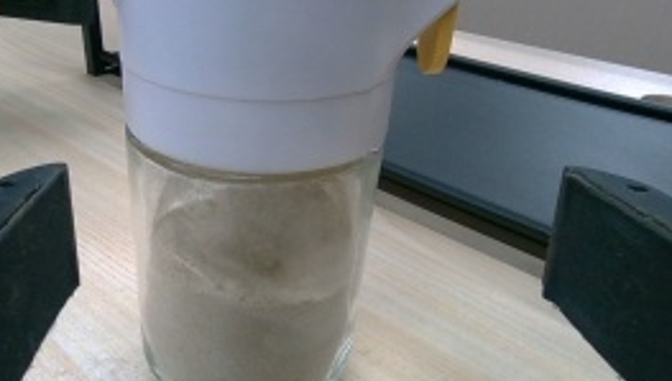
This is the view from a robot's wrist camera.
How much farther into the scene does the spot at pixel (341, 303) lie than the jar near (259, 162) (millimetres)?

38 millimeters

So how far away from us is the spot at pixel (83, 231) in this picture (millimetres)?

232 millimeters

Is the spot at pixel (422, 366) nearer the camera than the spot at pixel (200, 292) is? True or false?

false

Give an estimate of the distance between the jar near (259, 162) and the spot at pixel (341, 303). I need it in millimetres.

55 millimeters

